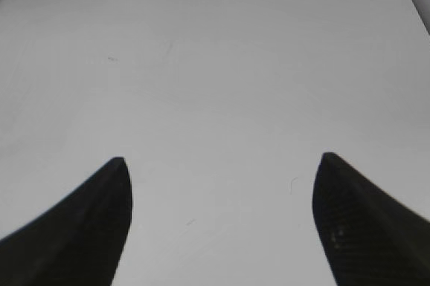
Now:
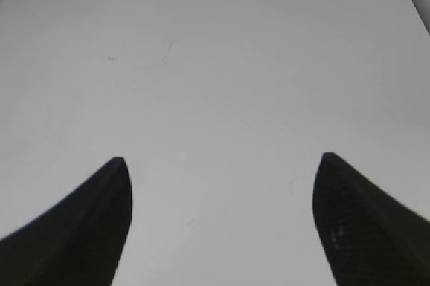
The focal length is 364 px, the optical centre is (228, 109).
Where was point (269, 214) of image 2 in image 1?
[269, 214]
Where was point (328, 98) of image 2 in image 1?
[328, 98]
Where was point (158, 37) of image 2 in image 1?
[158, 37]
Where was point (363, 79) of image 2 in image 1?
[363, 80]
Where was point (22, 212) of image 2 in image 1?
[22, 213]
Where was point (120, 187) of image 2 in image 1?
on the gripper
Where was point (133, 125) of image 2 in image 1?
[133, 126]
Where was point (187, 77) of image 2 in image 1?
[187, 77]
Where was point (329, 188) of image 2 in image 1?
on the gripper
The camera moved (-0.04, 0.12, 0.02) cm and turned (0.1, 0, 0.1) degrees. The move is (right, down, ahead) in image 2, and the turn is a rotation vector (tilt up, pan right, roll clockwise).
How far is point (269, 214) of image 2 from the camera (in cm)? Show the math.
Same point in image 1: (269, 214)
Lens distortion: small
With the camera's turn undone = (269, 214) rotated by (-0.1, 0, -0.1) degrees = (269, 215)
Disparity in y = 215 - 214 = 1 px, too small to triangulate
Estimated depth ≈ 32.5 cm
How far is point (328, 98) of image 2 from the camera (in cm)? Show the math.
Same point in image 1: (328, 98)
Lens distortion: small
With the camera's turn undone = (328, 98) rotated by (-0.1, 0, -0.1) degrees = (328, 98)
Disparity in x = 328 - 328 = 0 px, too small to triangulate
Estimated depth ≈ 40.7 cm
